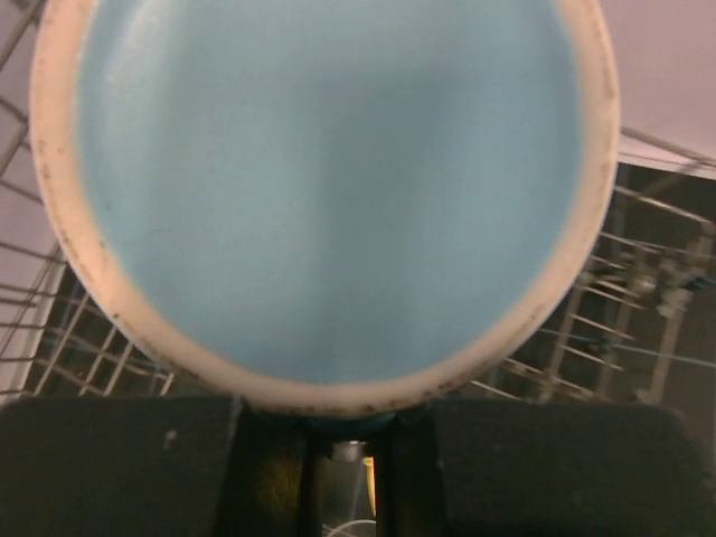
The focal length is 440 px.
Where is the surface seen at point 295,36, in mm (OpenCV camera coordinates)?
(-10, -37, 69)

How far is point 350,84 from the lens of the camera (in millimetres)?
69

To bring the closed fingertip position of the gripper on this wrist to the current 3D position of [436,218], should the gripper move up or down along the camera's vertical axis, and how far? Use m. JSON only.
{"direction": "up", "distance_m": 0.026}

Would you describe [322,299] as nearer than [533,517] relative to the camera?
No

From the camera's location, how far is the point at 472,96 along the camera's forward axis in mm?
69

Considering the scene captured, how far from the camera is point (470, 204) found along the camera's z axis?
6.9 centimetres

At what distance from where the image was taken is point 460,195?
6.9 cm

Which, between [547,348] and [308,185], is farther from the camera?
[547,348]

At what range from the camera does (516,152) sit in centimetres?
7.0

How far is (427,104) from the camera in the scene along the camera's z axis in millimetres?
69

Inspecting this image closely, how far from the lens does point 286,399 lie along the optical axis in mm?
66

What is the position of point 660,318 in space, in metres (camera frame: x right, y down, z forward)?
(0.296, 0.046, 0.427)

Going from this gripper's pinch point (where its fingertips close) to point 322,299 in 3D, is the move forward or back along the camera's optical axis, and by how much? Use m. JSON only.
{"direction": "back", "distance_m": 0.082}

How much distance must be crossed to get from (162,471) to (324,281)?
39mm

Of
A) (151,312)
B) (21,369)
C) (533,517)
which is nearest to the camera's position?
(533,517)

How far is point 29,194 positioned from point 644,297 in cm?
59.1

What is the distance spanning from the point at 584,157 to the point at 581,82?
0.012 metres

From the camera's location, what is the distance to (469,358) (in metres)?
0.066

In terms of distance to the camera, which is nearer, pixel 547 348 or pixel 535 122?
pixel 535 122

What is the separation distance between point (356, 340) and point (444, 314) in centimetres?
1.4

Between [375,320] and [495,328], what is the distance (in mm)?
18

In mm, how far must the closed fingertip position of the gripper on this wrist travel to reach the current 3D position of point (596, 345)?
353

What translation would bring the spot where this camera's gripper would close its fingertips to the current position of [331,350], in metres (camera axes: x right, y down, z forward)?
(-0.001, -0.006, -0.082)

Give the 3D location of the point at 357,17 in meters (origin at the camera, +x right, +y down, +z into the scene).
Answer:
(0.000, -0.041, 0.070)

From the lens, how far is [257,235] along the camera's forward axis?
0.067 m

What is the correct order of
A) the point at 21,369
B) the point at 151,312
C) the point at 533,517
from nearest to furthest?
the point at 533,517 → the point at 151,312 → the point at 21,369
